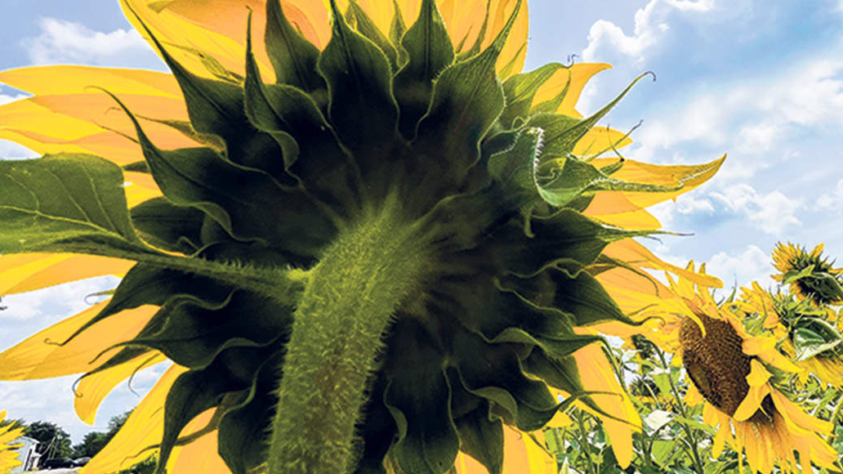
**Question:** What's the depth to the hairy stem at pixel (337, 352)? Answer in a sentence.
**Answer:** The camera is 213 millimetres from the hairy stem at pixel (337, 352).

**Question:** Range to the sunflower at pixel (739, 382)? Answer in a sentence.
**Answer:** Its depth is about 614 millimetres.

**Question:** What is the depth value of the green leaf at pixel (466, 105)? Answer in a sentence.
**Answer:** The depth is 242 millimetres.

**Question:** What is the direct line distance between the hairy stem at pixel (337, 352) and the green leaf at pixel (466, 105)? Answer in a sentence.
**Answer:** The distance is about 89 millimetres.

